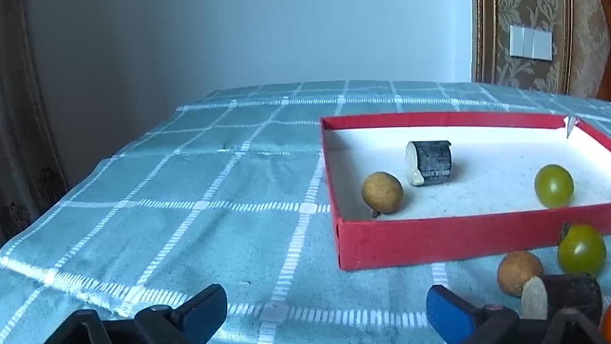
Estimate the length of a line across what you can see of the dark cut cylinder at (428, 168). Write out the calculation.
Physical size ≈ 3.4 cm
Endpoints: (427, 141), (430, 185)
Size in the image = √((430 - 427)² + (185 - 141)²) = 44 px
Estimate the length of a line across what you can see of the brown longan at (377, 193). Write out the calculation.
Physical size ≈ 2.8 cm
Endpoints: (361, 196), (403, 190)
Size in the image = √((403 - 361)² + (196 - 190)²) = 42 px
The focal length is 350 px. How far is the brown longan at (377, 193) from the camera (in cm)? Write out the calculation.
Depth = focal length · physical size / size in the image = 350 · 2.8 / 42 = 23.3 cm
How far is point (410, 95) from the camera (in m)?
0.530
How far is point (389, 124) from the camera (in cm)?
32.9
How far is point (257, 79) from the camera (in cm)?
80.1
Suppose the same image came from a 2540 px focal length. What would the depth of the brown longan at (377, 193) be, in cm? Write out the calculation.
Depth = focal length · physical size / size in the image = 2540 · 2.8 / 42 = 169.3 cm
